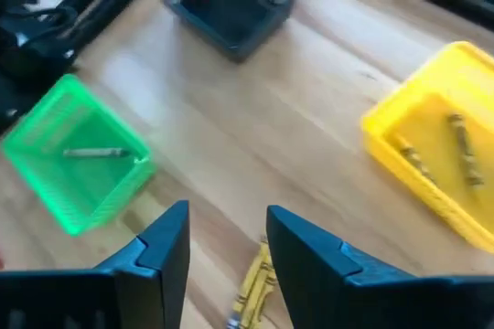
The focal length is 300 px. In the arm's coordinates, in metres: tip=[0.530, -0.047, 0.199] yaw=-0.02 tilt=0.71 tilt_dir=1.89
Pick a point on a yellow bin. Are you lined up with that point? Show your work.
Yellow bin: pixel (440, 174)
Spot straight below the gripper: (272, 241)
Offset right in the image ≈ 0.156 m
Offset up in the image ≈ 0.059 m
Image right, in the arm's axes = (cos(yaw), sin(yaw)) = (cos(-0.02), sin(-0.02)) = (1.000, -0.020)
Image up, in the arm's axes = (-sin(yaw), cos(yaw)) = (0.020, 1.000)
Move = offset right · image right + offset up · image up = 0.156 · (1.000, -0.020) + 0.059 · (0.020, 1.000) = (0.157, 0.056) m
New position = tip + move = (0.530, -0.047) + (0.157, 0.056) = (0.687, 0.009) m
Length of the move = √(0.157² + 0.056²) = 0.167 m
Lined up (within 0.02 m)? 0.167 ≥ 0.02, so no
